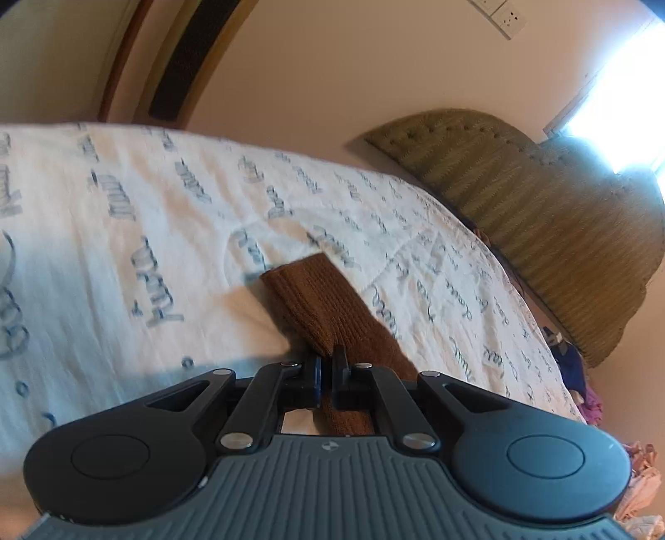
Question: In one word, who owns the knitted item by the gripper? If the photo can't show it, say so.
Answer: Unknown

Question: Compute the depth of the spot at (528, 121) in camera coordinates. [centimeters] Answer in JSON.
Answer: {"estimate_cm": 65.4}

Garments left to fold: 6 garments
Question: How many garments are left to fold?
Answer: 6 garments

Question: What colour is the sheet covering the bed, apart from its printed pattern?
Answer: White

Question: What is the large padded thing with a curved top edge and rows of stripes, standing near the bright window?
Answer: It is the headboard of a bed.

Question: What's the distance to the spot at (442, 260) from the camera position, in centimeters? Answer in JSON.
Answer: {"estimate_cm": 34.0}

